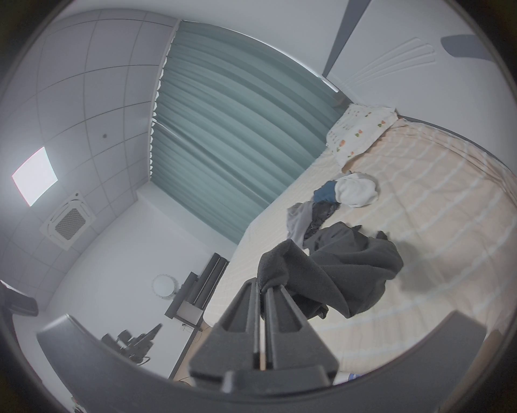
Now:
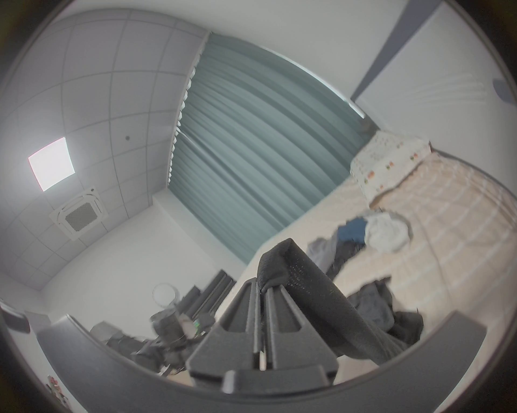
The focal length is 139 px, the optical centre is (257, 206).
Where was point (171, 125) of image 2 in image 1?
[147, 116]
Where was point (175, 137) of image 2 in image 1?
[152, 128]
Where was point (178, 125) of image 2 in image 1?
[154, 115]
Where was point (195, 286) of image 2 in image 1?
[191, 273]
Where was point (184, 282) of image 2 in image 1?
[181, 270]
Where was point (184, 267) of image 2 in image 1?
[179, 256]
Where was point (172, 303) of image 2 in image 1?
[172, 292]
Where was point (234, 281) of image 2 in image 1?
[228, 262]
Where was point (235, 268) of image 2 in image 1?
[228, 249]
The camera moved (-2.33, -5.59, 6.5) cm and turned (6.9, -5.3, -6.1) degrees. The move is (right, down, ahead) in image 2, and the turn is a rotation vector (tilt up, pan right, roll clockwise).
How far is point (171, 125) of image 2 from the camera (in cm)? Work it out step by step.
Match in image 1: (147, 116)
Lens distortion: too large to triangulate
Depth ≈ 201.9 cm
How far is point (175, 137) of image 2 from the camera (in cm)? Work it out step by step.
Match in image 1: (152, 128)
Lens distortion: too large to triangulate
Depth ≈ 226.6 cm
